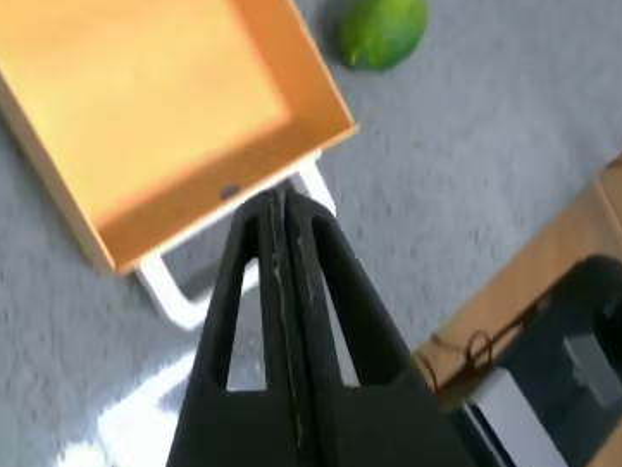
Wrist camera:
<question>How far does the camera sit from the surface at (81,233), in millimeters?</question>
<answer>Approximately 321 millimeters</answer>
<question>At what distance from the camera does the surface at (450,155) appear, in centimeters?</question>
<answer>Approximately 52.3 centimeters</answer>
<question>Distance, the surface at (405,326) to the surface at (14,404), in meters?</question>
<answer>Approximately 0.302 meters</answer>
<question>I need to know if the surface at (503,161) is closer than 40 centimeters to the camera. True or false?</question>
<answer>False</answer>
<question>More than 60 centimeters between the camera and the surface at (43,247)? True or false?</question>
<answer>False</answer>
